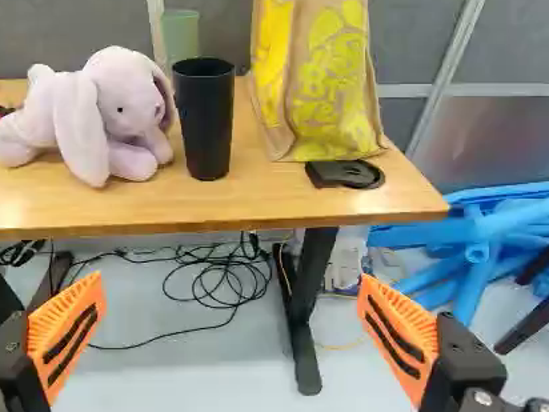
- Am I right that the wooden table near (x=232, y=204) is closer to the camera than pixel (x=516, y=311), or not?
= yes
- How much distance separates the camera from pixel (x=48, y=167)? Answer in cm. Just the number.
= 49.6
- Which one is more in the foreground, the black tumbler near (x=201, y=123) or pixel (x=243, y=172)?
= black tumbler near (x=201, y=123)
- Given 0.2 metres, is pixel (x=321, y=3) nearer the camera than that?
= no
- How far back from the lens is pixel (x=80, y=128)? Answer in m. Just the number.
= 0.398
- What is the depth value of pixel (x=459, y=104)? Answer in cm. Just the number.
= 115.9
